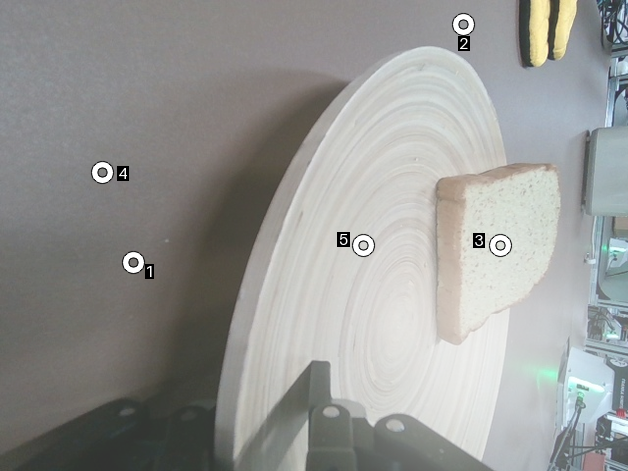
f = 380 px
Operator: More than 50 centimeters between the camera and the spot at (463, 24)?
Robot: no
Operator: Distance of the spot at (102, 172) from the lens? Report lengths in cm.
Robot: 10.7 centimeters
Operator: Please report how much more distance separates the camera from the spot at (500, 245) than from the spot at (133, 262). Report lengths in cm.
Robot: 15.3 centimeters
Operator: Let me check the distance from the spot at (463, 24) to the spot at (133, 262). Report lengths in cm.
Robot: 31.6 centimeters
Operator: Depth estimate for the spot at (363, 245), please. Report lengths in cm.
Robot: 18.1 centimeters
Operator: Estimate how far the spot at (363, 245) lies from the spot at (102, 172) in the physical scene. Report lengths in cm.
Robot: 11.3 centimeters
